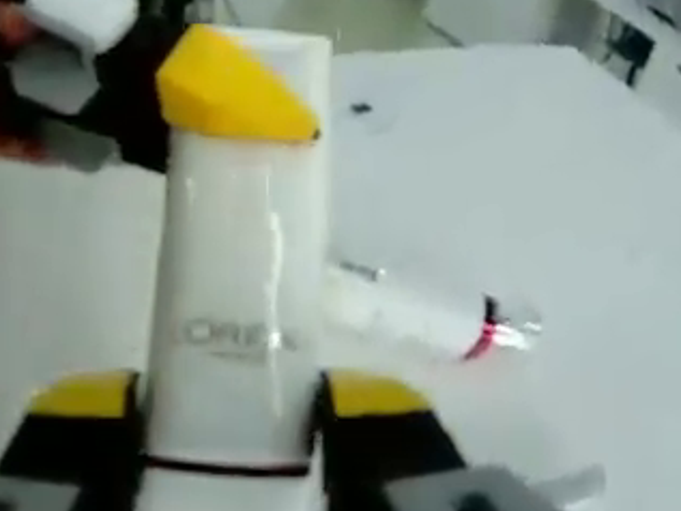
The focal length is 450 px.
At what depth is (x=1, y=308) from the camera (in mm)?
231

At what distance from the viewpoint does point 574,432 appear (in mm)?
274

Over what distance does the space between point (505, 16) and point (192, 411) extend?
9.056ft

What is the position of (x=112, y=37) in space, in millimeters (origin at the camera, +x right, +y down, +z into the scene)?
(-59, -57, 97)

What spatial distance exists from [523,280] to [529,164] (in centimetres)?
18.3

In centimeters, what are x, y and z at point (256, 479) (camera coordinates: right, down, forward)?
(-1.6, 5.1, 9.1)

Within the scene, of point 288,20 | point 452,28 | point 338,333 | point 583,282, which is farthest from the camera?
point 452,28

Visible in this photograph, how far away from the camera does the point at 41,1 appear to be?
8.5 cm

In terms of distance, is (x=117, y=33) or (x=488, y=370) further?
(x=488, y=370)

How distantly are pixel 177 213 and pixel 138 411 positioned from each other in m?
0.05

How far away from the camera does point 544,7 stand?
212.8cm

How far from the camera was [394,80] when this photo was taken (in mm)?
542

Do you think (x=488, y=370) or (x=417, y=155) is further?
(x=417, y=155)

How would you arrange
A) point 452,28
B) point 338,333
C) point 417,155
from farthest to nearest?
point 452,28 > point 417,155 > point 338,333

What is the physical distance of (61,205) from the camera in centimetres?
29.8

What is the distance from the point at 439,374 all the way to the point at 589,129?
506mm

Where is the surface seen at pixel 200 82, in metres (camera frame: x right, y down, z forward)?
(-0.035, -0.044, 0.105)

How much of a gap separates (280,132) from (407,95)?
1.478 feet

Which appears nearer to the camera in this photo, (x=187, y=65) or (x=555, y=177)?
(x=187, y=65)

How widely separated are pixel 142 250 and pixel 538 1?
2.59 m

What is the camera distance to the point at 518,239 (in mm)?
392

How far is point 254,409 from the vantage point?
0.315ft

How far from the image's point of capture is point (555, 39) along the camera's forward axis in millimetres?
2355
